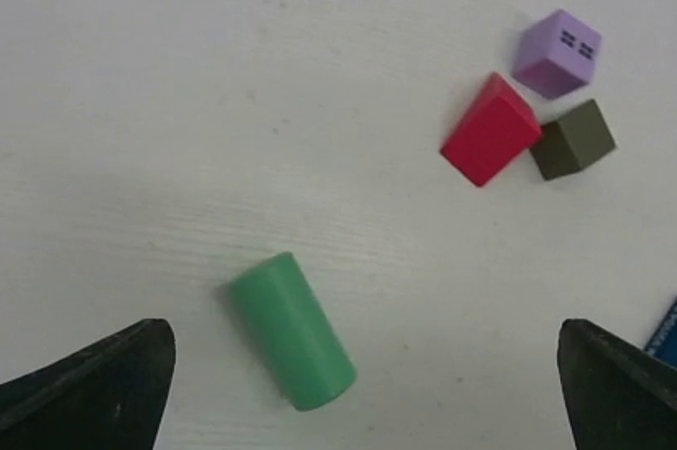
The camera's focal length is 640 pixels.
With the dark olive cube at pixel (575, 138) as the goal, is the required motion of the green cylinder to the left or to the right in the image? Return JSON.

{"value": "right"}

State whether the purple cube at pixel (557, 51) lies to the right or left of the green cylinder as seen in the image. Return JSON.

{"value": "right"}

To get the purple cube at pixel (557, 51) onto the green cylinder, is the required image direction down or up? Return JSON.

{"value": "down"}

